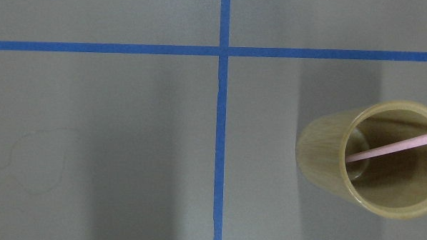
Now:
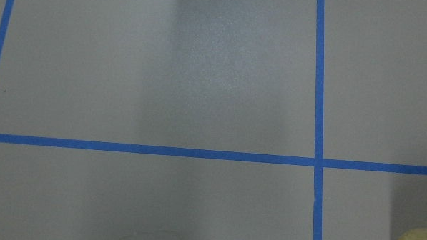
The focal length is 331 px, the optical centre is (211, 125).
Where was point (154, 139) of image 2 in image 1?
[48, 35]
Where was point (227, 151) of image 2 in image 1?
[126, 43]
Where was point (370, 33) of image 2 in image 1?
out of view
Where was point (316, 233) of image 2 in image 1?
[220, 124]
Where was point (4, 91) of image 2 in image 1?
out of view
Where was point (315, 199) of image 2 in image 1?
[220, 90]
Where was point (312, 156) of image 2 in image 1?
[217, 44]
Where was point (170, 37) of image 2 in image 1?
out of view
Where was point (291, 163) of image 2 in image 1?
[194, 53]
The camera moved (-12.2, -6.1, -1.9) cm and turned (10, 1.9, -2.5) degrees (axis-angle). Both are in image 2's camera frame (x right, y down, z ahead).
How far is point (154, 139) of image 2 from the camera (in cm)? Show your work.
Match in image 1: (48, 35)
Lens distortion: small
With the camera's turn undone = (48, 35) rotated by (-10, -1.9, 2.5) degrees = (43, 87)
Shift in x = 43 − 154 = -111 px
Pixels from centre = 43 − 211 = -168 px
Depth = (focal length × move right − pixels from centre × move ahead) / shift = (331 × (-12.2) − (-168) × (-1.9)) / (-111) = (-4038.2 − 319.2) / (-111) = -4357.4 / (-111) = 39.3 cm
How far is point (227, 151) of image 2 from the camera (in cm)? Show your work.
Match in image 1: (126, 43)
Lens distortion: small
With the camera's turn undone = (126, 43) rotated by (-10, -1.9, 2.5) degrees = (119, 98)
Shift in x = 119 − 227 = -108 px
Pixels from centre = 119 − 211 = -92 px
Depth = (focal length × move right − pixels from centre × move ahead) / shift = (331 × (-12.2) − (-92) × (-1.9)) / (-108) = (-4038.2 − 174.8) / (-108) = -4213 / (-108) = 39.0 cm
